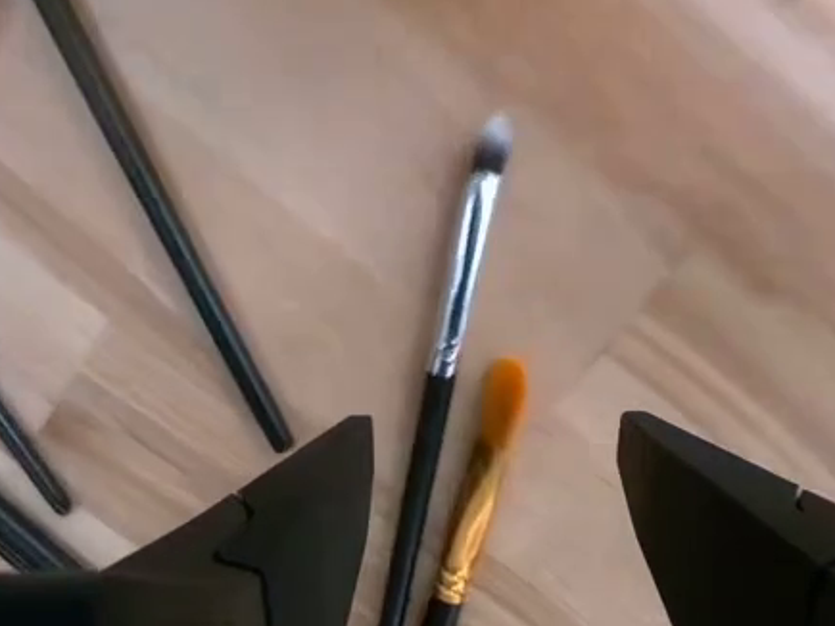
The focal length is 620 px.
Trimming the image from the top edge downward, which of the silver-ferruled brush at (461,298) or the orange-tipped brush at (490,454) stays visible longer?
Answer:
the orange-tipped brush
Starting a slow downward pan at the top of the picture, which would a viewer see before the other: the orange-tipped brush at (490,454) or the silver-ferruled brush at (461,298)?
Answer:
the silver-ferruled brush
